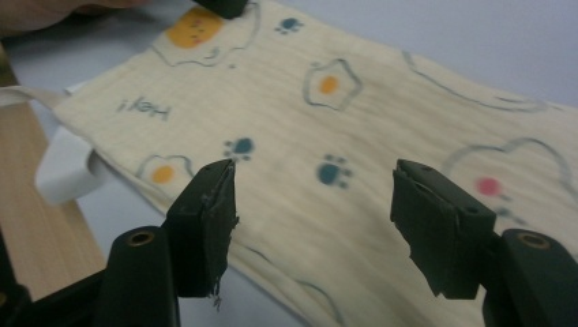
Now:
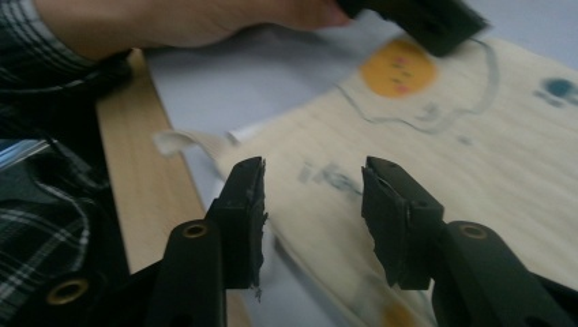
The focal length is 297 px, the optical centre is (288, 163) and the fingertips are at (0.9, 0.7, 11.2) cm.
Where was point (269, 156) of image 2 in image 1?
[95, 99]
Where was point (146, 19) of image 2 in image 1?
out of view
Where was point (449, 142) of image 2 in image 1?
[223, 69]
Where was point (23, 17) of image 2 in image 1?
out of view
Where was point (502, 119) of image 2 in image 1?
[257, 49]
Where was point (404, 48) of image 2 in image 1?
[199, 14]
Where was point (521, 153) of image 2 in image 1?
[264, 67]
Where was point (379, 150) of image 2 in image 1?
[176, 82]
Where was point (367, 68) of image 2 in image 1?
[172, 30]
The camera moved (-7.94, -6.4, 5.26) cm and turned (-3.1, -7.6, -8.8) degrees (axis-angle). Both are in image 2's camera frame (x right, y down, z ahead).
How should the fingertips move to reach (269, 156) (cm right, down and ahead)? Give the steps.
Same point in image 1: (95, 99)
Lens distortion: small
Corrected for the turn = (95, 99) rotated by (3.1, 7.6, 8.8) degrees = (157, 63)
Disparity in x = 157 − 269 = -112 px
Pixels from centre = 157 − 288 = -131 px
Depth = (focal length × move right − pixels from centre × move ahead) ÷ disparity = (297 × (-7.94) − (-131) × 5.26) ÷ (-112) = (-2358.18 − (-689.06)) ÷ (-112) = -1669.12 ÷ (-112) = 14.9 cm
Right of the camera = (x − centre x) × depth ÷ focal length = (269 − 288) × 14.9 ÷ 297 = -1.0 cm
Down from the camera = (y − centre y) × depth ÷ focal length = (156 − 163) × 14.9 ÷ 297 = -0.4 cm
Offset = (right, down, depth) − fingertips = (-1.0, -0.4, 14.9) − (0.9, 0.7, 11.2) = (-1.9, -1.1, 3.7) cm
Is that point where the fingertips would close? no
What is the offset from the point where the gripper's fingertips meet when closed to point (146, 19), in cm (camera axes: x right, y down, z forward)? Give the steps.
Same point in image 1: out of view, so can't triangulate
Depth by eye ≈ 16.3 cm
Right of the camera = (x − centre x) × depth ÷ focal length = (146 − 288) × 16.3 ÷ 297 = -7.8 cm
Down from the camera = (y − centre y) × depth ÷ focal length = (19 − 163) × 16.3 ÷ 297 = -7.9 cm
Offset = (right, down, depth) − fingertips = (-7.8, -7.9, 16.3) − (0.9, 0.7, 11.2) = (-8.7, -8.6, 5.1) cm
Is that point where the fingertips would close? no
